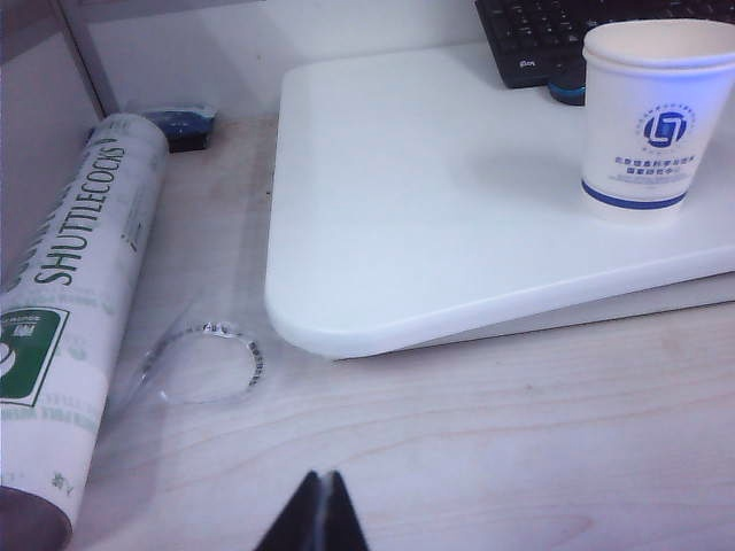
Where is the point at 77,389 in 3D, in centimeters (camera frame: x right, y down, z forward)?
(-13.7, 5.2, 24.0)

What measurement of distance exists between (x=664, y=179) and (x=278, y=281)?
0.203 m

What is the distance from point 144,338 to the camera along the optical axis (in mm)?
335

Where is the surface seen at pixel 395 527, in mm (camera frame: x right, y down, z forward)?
(8, 106, 222)

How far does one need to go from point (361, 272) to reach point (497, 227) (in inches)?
3.29

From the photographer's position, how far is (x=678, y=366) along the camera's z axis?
10.89 inches

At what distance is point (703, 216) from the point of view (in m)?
0.284

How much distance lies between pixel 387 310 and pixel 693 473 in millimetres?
152

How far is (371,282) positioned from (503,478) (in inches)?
4.33

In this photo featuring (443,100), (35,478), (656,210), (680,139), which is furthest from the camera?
(443,100)

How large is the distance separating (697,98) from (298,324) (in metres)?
0.209

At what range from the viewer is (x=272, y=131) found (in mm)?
604

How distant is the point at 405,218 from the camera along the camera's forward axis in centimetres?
31.1

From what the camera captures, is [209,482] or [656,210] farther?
[656,210]

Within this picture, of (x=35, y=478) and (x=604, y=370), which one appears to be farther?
(x=604, y=370)

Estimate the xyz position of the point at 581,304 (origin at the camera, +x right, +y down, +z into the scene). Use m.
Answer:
(0.104, 0.014, 0.266)

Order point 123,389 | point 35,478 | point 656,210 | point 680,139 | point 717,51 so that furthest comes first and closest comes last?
1. point 123,389
2. point 656,210
3. point 680,139
4. point 717,51
5. point 35,478

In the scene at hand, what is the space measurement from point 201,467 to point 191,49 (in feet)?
1.659

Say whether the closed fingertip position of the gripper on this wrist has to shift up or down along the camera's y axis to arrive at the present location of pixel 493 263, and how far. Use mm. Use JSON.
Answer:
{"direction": "up", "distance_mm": 45}

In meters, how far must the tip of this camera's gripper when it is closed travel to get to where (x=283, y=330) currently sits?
0.161

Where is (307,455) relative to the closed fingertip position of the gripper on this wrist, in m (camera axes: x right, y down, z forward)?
(-0.025, 0.049, 0.160)

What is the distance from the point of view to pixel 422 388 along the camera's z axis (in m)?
0.281

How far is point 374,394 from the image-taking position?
281mm

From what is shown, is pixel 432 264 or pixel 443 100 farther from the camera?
pixel 443 100

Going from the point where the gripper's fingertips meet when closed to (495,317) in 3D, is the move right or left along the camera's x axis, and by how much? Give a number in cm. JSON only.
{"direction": "right", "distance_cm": 6.6}

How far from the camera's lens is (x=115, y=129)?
0.458m

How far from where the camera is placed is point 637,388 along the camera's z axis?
0.268 m
